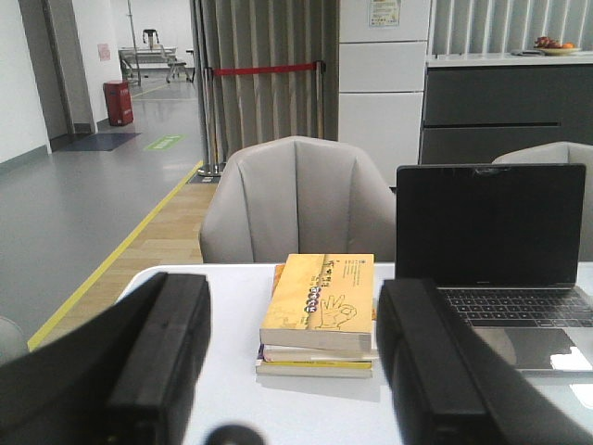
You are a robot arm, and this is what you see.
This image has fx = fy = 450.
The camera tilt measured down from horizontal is 24 deg.
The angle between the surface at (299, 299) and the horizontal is 2 deg.
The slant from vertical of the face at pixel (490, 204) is 10 deg.
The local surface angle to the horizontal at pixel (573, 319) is 1 deg.
